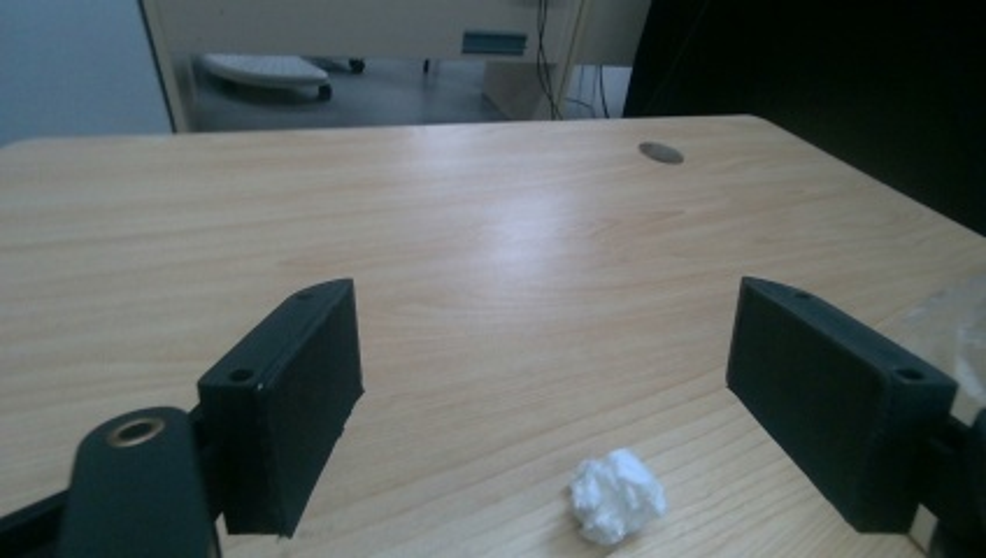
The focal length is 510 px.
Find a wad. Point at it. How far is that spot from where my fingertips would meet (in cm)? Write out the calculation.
Where the fingertips would meet: at (536, 312), depth ≈ 11.4 cm
Wad: at (617, 496), depth ≈ 19.8 cm
Ahead = object depth − fingertip depth = 19.8 − 11.4 = 8.4 cm
Right of the fingertips ≈ 3.9 cm
Down from the fingertips ≈ 7.8 cm
Total distance = √(ahead² + right² + down²) = √(8.4² + 3.9² + 7.8²) = 12.1 cm
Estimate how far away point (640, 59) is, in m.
1.530
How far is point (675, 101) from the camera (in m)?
1.520
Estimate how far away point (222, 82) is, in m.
1.864
